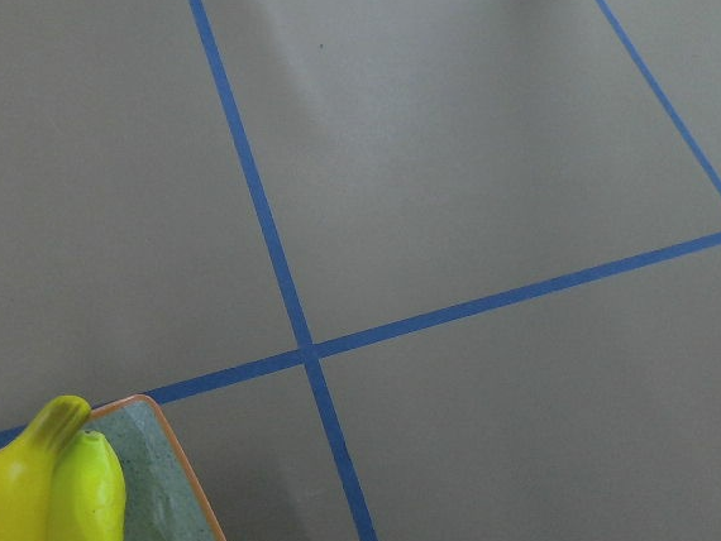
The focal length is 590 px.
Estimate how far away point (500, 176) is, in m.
0.477
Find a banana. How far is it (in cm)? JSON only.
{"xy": [87, 493], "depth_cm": 25.7}
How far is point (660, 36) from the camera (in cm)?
59.1
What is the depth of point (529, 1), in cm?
57.0
